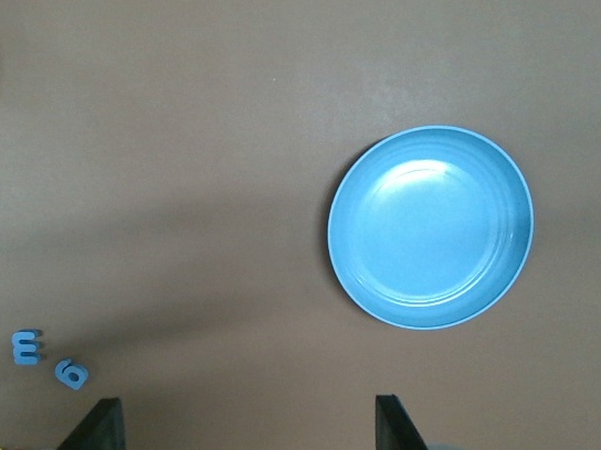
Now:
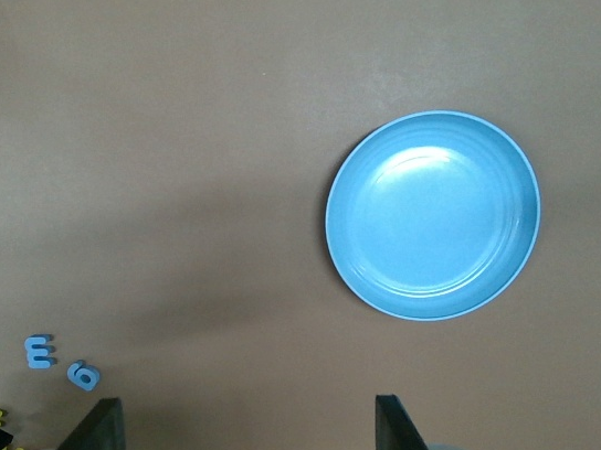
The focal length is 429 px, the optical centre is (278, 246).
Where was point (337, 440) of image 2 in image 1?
[326, 447]
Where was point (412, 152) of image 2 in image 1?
[414, 164]
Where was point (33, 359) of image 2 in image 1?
[20, 354]
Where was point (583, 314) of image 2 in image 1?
[568, 329]
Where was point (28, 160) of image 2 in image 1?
[29, 150]
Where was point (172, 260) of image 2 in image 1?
[171, 259]
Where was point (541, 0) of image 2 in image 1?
[541, 28]
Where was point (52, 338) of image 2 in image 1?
[41, 333]
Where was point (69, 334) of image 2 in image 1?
[59, 330]
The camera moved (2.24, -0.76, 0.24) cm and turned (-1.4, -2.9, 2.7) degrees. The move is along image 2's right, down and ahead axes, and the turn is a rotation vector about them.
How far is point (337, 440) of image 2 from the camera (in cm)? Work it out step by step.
Match in image 1: (326, 447)
Lens distortion: small
Corrected for the turn = (326, 447) rotated by (1.4, 2.9, -2.7) degrees = (357, 433)
Parallax in x = 357 - 337 = 20 px
Pixels from centre = 357 - 278 = 79 px
Depth = (focal length × move right - pixels from centre × move ahead) / parallax = (429 × 2.24 - 79 × 0.24) / 20 = (960.96 - 18.96) / 20 = 942 / 20 = 47.1 cm
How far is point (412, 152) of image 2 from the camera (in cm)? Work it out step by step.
Match in image 1: (414, 164)
Lens distortion: small
Corrected for the turn = (414, 164) rotated by (1.4, 2.9, -2.7) degrees = (435, 145)
Parallax in x = 435 - 412 = 23 px
Pixels from centre = 435 - 278 = 157 px
Depth = (focal length × move right - pixels from centre × move ahead) / parallax = (429 × 2.24 - 157 × 0.24) / 23 = (960.96 - 37.68) / 23 = 923.28 / 23 = 40.1 cm
